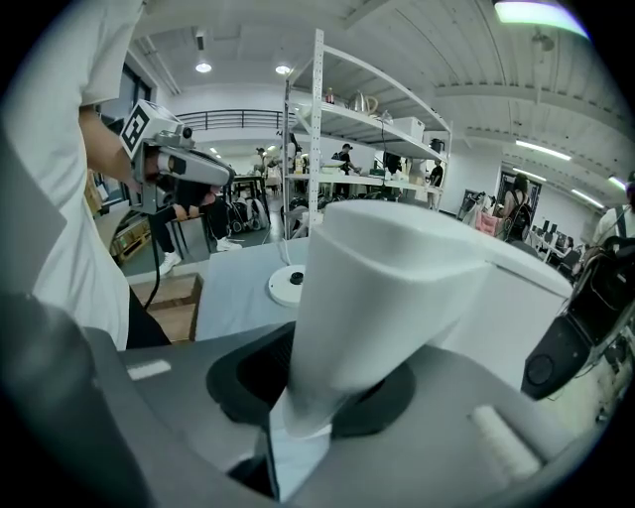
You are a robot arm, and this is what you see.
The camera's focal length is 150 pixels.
> Point (273, 221) vs point (406, 126): is the first one farther from the camera?
yes
> please estimate depth for point (191, 274)
(Unit: centimeters)
123.7
> In this picture, how far from the camera is point (246, 319)? (Unit: centimeters)
28.0
> Please tell me the depth of point (190, 280) as seen from the camera. (Unit: centimeters)
116.8
